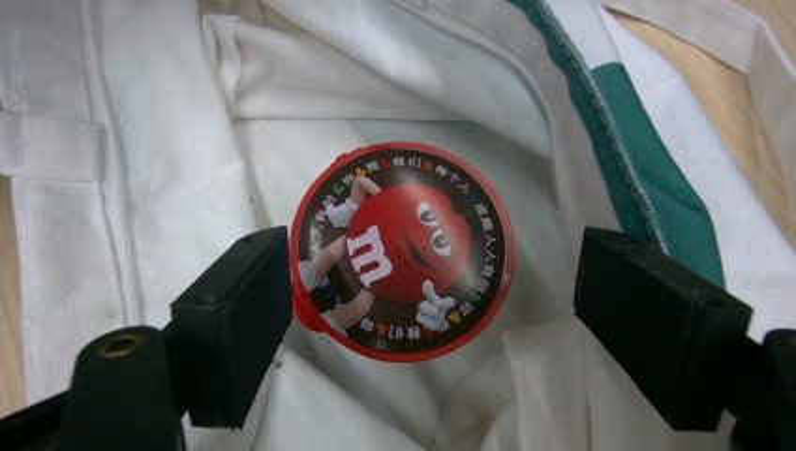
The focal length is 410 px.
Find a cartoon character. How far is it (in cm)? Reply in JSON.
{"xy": [402, 247], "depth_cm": 11.3}
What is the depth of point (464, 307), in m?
0.111
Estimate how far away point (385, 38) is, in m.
0.160
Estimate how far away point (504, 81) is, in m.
0.150
